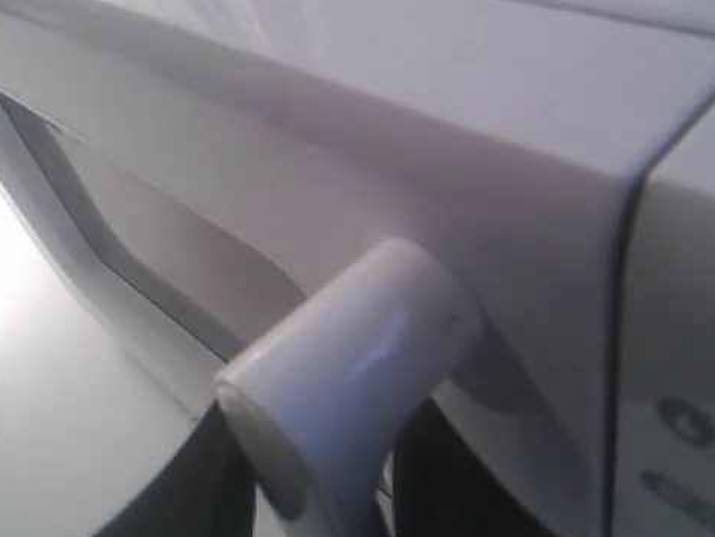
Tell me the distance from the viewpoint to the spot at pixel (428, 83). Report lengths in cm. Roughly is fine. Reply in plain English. 10cm from the camera.
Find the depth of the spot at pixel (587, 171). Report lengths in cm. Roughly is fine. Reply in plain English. About 8cm.
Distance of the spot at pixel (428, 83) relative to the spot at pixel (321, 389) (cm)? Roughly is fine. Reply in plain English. Looks like 4cm.
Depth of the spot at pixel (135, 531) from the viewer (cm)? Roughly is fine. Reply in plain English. Looks like 8cm.
